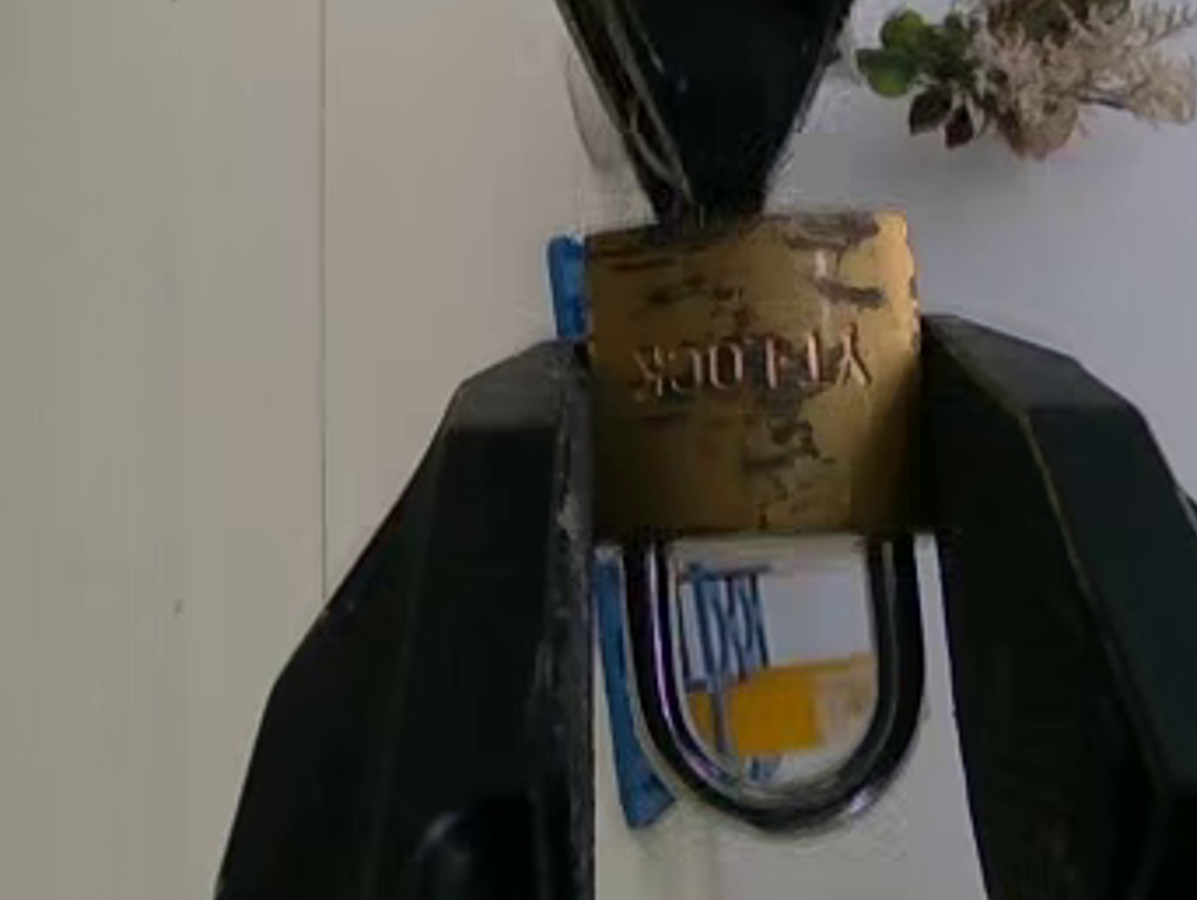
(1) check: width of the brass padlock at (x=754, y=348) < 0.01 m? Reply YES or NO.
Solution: NO.
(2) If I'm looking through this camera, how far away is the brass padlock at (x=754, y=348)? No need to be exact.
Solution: 10 cm.
